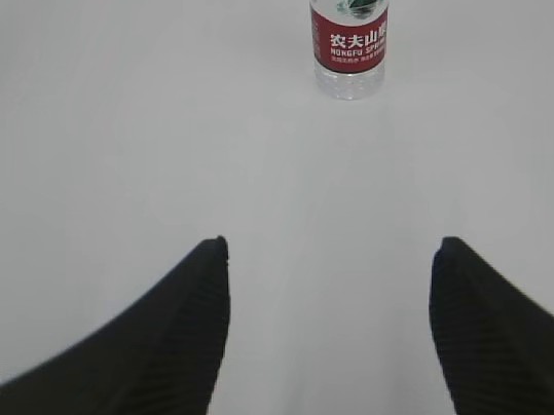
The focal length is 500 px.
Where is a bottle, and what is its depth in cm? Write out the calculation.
Location: (349, 14)
Opposite edges: (310, 10), (388, 10)
Apparent size = 388 - 310 = 78 px
Actual size ≈ 5.9 cm
Depth = focal length * actual size / apparent size = 500 * 5.9 / 78 = 37.8 cm
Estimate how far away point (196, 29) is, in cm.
50.5
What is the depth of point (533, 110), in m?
0.432
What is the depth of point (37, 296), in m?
0.345
